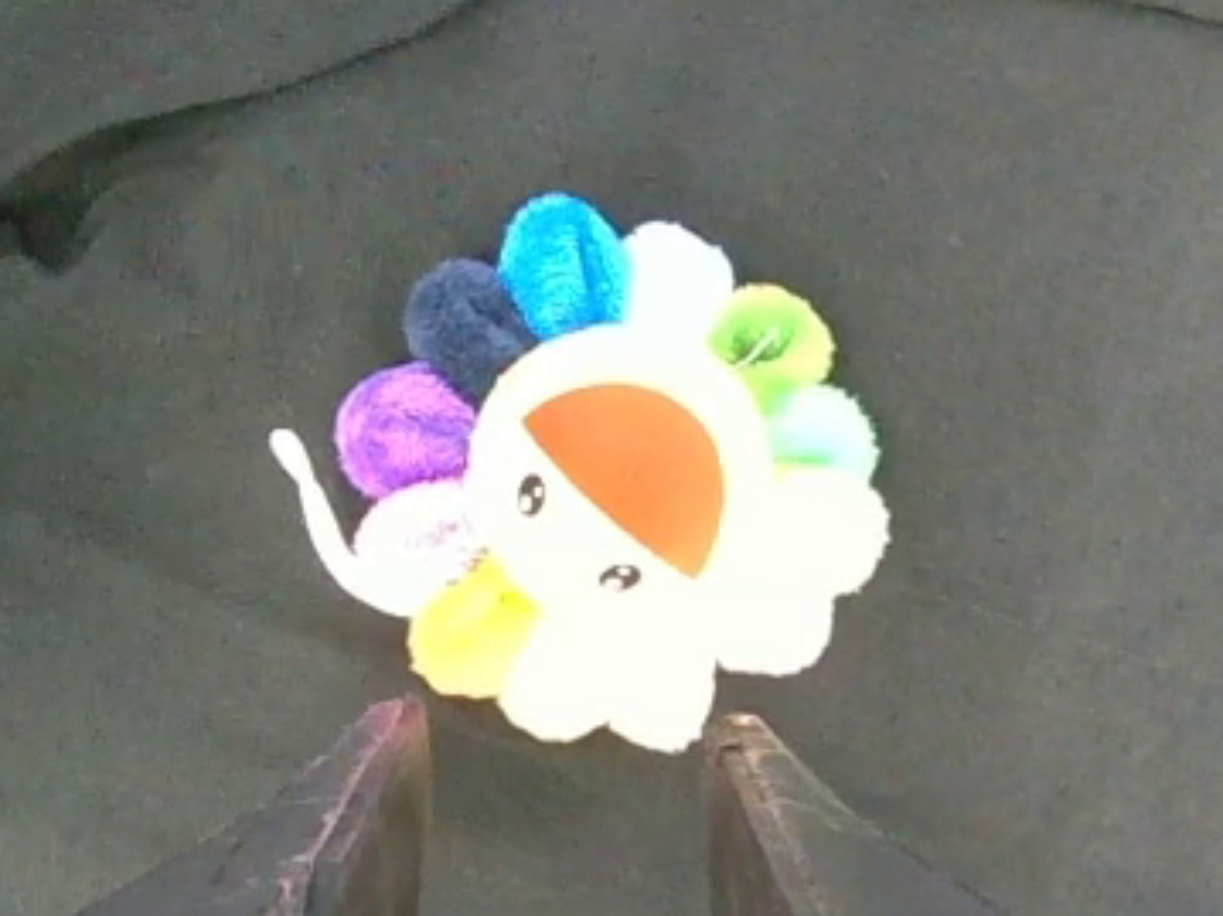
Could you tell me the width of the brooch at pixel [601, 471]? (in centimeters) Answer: Just about 7.0 cm.
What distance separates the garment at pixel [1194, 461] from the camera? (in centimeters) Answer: The camera is 18.5 cm from the garment at pixel [1194, 461].
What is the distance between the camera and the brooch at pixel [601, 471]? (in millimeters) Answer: The camera is 172 mm from the brooch at pixel [601, 471].
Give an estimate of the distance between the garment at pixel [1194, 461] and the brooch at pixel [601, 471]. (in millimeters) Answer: About 84 mm apart.
